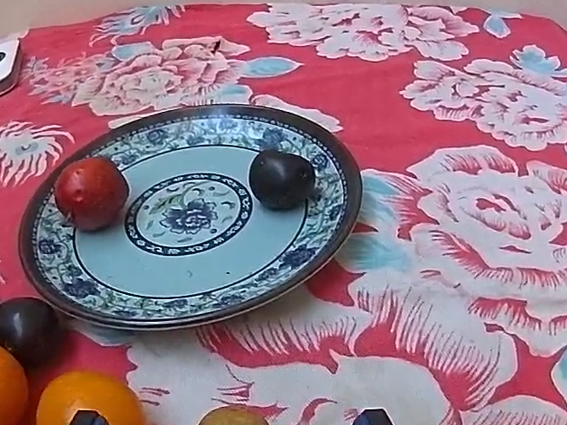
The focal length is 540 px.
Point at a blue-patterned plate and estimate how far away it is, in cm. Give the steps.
Pixel: (196, 251)
Opposite edges: (19, 250), (361, 182)
Apparent size = sqrt((361 - 19)**2 + (250 - 182)**2) = 349 px
True size ~ 14.6 cm
Distance from the camera = focal length * true size / apparent size = 540 * 14.6 / 349 = 22.6 cm
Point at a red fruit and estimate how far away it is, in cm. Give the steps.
Pixel: (90, 187)
Opposite edges: (63, 214), (120, 171)
Apparent size = sqrt((120 - 63)**2 + (214 - 171)**2) = 71 px
True size ~ 3.0 cm
Distance from the camera = focal length * true size / apparent size = 540 * 3.0 / 71 = 22.8 cm
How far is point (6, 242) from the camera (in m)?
0.242
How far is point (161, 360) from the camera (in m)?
0.185
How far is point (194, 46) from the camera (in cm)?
36.2
